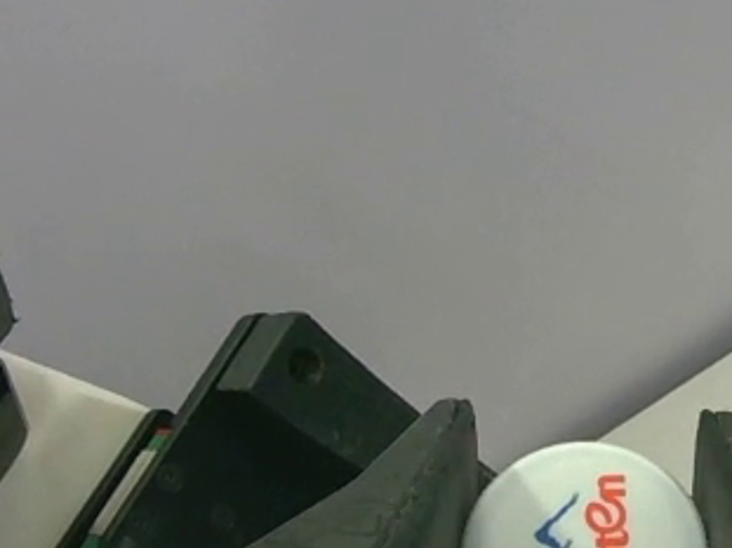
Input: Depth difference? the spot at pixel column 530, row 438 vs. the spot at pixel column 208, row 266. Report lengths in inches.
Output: Looks like 6.4 inches.
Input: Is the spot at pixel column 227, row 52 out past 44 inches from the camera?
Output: Nope
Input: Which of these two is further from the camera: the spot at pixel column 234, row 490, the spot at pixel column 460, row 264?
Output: The spot at pixel column 460, row 264.
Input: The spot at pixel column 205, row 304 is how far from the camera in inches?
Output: It's roughly 25.5 inches from the lens.
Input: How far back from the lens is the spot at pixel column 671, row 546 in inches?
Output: Estimated at 4.6 inches.
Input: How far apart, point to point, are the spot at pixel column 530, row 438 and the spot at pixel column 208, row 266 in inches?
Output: 11.9 inches
